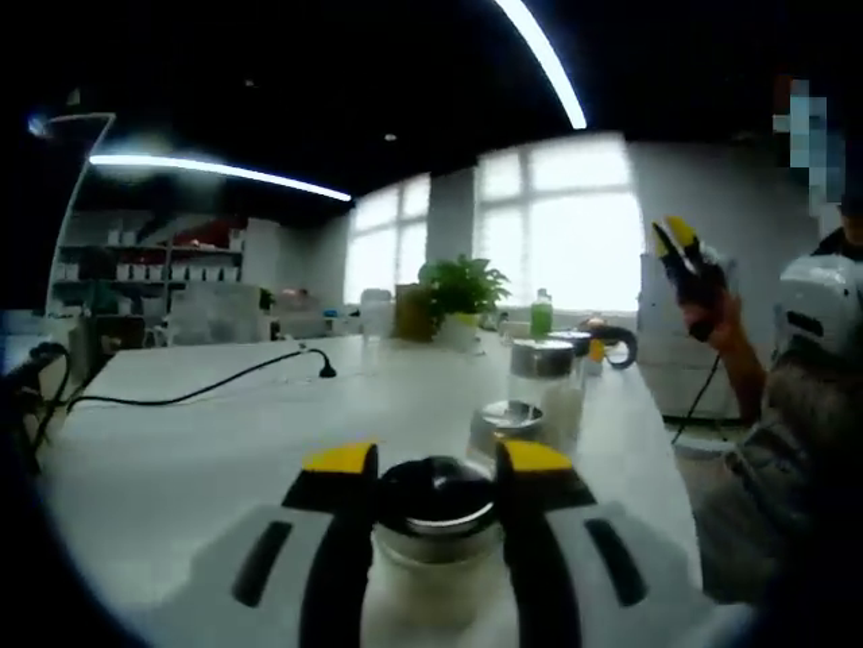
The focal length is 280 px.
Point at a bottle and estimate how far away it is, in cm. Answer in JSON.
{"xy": [541, 309], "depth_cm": 74.5}
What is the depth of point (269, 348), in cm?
81.4
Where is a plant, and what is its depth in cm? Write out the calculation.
Location: (463, 284)
Endpoints: (430, 294), (501, 275)
Size in the image = √((501 − 430)² + (294 − 275)²) = 73 px
Physical size ≈ 29.9 cm
Depth = focal length × physical size ÷ size in the image = 280 × 29.9 ÷ 73 = 114.7 cm
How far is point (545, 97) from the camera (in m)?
1.95
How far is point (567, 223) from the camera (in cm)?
235.6
